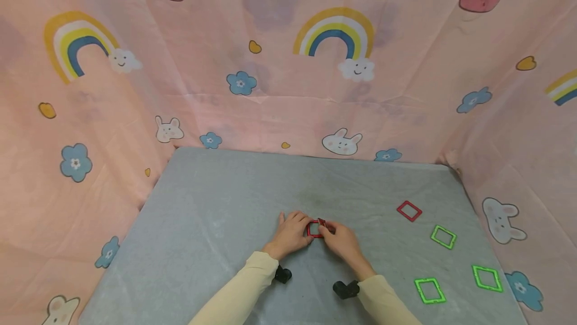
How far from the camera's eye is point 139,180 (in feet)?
2.168

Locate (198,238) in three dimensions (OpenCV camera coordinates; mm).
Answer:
(-231, 235, 611)

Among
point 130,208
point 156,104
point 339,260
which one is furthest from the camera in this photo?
point 156,104

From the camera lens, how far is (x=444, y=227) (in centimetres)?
62.5

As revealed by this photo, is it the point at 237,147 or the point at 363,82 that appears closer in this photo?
the point at 363,82

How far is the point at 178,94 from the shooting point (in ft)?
2.226

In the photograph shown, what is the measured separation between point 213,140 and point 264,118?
0.741ft

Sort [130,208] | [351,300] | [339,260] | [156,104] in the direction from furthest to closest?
[156,104] > [130,208] > [339,260] > [351,300]

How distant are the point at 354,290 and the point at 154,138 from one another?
727mm

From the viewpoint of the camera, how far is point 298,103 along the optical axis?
25.66 inches

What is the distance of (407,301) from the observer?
0.515 m

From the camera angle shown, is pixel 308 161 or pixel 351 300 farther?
pixel 308 161

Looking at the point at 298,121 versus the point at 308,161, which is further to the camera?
the point at 308,161

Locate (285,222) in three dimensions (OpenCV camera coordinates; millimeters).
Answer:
(13, 177, 577)

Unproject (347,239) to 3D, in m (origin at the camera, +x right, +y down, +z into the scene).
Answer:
(0.154, 0.195, 0.500)

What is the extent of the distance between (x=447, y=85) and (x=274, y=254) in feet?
2.040

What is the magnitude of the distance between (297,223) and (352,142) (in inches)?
13.82

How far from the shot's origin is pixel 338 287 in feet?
1.540

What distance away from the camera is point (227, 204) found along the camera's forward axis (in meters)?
0.675

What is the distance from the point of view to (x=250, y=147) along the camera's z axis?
79.5 cm

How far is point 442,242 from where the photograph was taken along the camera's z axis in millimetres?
594

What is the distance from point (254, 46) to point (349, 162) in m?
0.499

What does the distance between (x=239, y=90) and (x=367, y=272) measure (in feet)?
1.960
